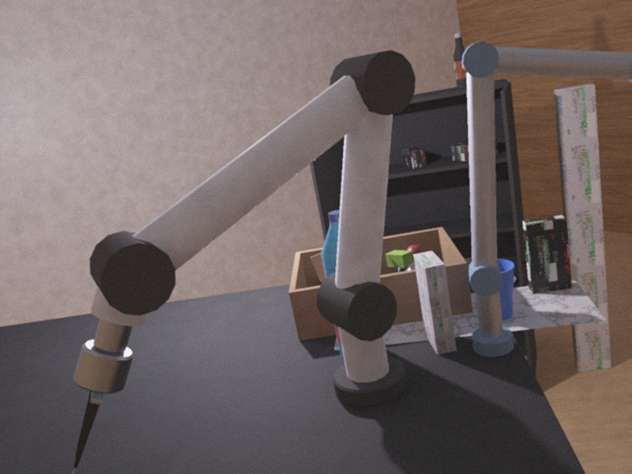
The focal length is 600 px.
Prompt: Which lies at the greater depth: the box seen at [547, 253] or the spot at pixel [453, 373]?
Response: the box seen at [547, 253]

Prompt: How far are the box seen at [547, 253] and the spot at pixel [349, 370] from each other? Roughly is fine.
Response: 57 cm

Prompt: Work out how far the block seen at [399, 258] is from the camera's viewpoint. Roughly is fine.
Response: 150 cm

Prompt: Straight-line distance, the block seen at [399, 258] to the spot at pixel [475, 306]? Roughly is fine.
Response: 22 cm

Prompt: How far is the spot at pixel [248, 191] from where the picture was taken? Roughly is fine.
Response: 91 cm

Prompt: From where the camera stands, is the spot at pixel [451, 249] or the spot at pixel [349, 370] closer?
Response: the spot at pixel [349, 370]

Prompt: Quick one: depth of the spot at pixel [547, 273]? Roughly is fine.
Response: 137 cm

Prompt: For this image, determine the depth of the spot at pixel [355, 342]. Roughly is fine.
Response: 107 cm

